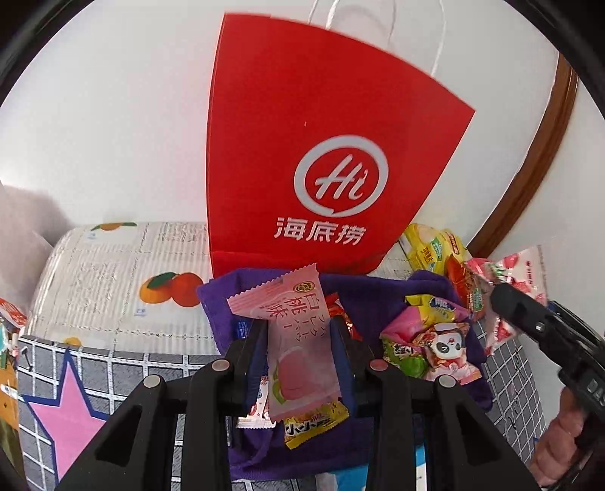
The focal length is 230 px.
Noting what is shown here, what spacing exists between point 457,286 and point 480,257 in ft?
1.216

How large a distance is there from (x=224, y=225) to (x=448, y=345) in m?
0.257

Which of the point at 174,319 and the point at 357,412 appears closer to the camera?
the point at 357,412

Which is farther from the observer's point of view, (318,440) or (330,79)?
(318,440)

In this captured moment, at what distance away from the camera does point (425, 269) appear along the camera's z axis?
34.3 centimetres

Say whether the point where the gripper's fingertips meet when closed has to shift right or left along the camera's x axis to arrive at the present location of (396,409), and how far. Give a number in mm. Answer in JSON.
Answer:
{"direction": "right", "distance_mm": 29}

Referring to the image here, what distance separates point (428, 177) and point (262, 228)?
0.578 ft

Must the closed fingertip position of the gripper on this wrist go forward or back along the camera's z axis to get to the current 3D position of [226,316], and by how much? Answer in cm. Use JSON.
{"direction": "forward", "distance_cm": 7.7}

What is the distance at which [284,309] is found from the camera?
0.110 m

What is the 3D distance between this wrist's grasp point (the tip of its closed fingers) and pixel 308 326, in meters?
0.022

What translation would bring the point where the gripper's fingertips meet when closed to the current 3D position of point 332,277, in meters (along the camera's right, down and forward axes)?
(0.041, -0.017, 0.141)

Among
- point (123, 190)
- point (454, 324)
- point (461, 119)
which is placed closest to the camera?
point (461, 119)

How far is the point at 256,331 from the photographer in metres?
0.098

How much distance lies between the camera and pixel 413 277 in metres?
0.335

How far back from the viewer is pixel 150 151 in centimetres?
22.7

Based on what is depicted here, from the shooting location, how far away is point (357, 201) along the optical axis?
0.679 feet

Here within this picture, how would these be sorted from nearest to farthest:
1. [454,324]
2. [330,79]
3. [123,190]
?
[330,79]
[454,324]
[123,190]

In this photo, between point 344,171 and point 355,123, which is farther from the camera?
point 344,171

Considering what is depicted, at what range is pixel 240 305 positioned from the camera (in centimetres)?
11.0

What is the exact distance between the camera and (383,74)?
0.374 ft

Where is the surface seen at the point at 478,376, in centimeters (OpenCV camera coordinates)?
(21.0, 13.3, 18.3)

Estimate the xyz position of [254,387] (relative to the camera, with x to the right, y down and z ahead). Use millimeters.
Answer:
(-16, 47, 77)

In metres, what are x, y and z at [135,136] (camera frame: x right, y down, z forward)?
(-0.202, -0.157, 0.204)

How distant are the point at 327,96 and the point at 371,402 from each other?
0.170 meters

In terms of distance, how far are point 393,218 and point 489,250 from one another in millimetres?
546

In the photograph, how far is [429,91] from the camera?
0.406 ft

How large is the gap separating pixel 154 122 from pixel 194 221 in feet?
0.536
